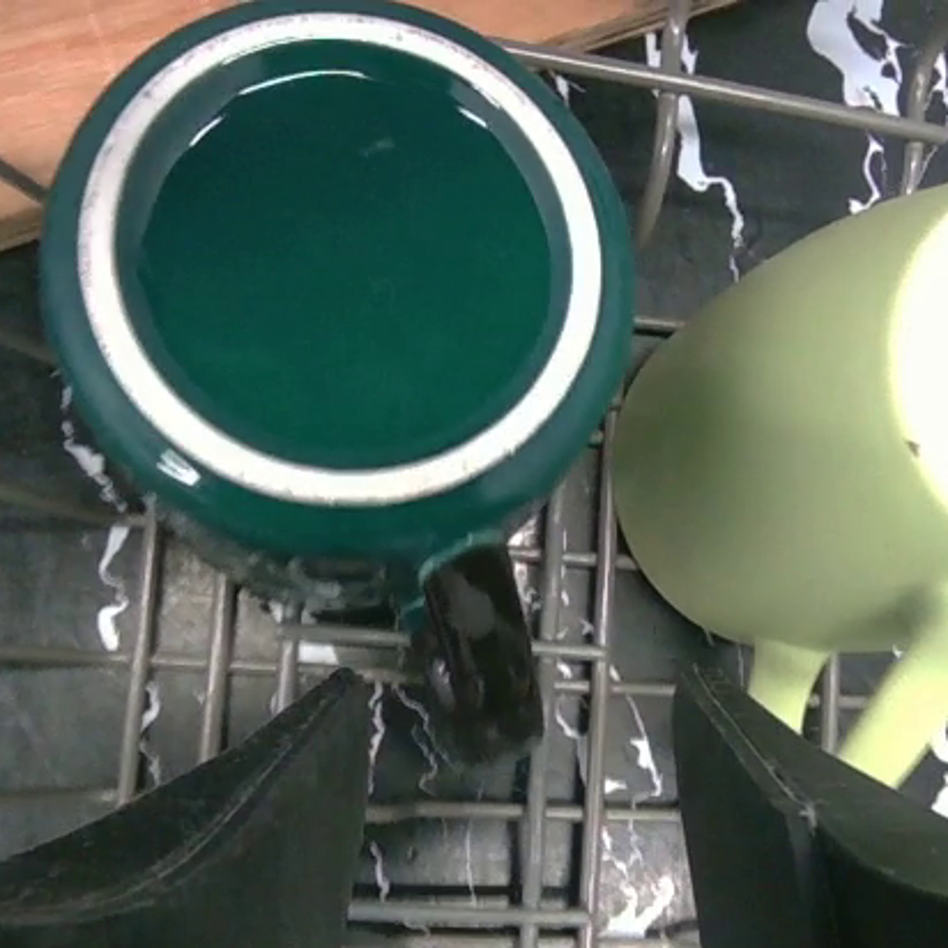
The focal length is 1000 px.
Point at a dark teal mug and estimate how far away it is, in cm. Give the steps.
Location: (341, 265)
Endpoints: (101, 100), (564, 472)
Size in the image = sqrt((564 - 101)^2 + (472 - 100)^2) = 594 px
Actual size: about 7.9 cm
Distance = focal length * actual size / size in the image = 1000 * 7.9 / 594 = 13.3 cm
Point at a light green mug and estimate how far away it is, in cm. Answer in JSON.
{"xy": [930, 442], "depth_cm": 13.6}
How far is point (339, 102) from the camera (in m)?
0.138
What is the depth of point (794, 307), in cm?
15.1
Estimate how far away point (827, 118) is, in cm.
24.0
